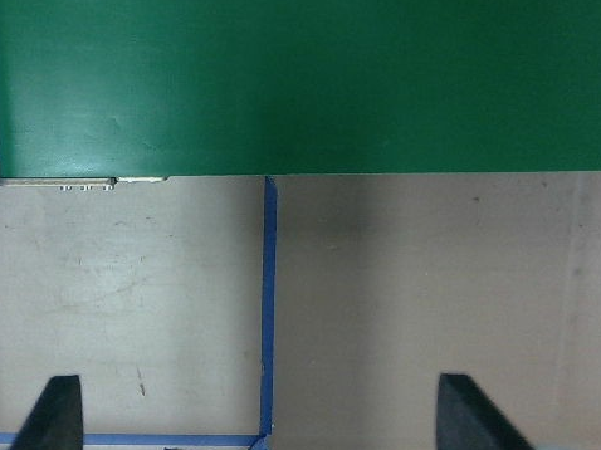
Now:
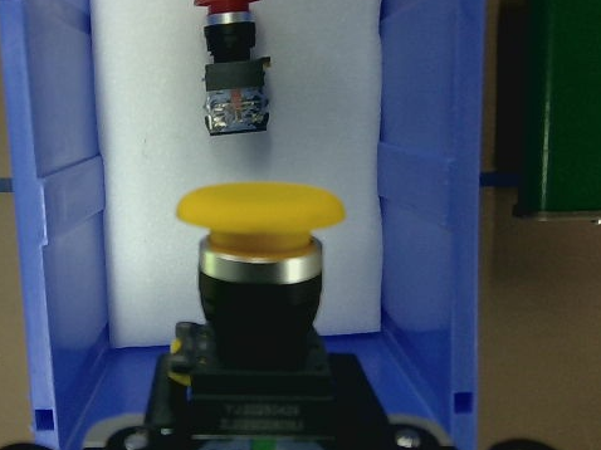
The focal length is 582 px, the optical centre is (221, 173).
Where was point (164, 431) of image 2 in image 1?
on the gripper
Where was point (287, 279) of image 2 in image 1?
out of view
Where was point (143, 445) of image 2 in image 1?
on the gripper
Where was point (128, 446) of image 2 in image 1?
on the gripper
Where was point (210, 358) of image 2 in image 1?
moved
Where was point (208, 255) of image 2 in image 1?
out of view
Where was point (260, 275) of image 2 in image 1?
out of view
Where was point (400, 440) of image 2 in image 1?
on the gripper
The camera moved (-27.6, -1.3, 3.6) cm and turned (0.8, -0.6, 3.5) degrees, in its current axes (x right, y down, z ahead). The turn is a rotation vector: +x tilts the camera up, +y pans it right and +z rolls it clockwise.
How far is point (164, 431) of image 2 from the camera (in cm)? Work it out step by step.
In image 1: it moves with the camera, so can't triangulate
Depth ≈ 11.7 cm
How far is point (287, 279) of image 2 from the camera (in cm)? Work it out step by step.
In image 1: out of view, so can't triangulate
Depth ≈ 14.3 cm
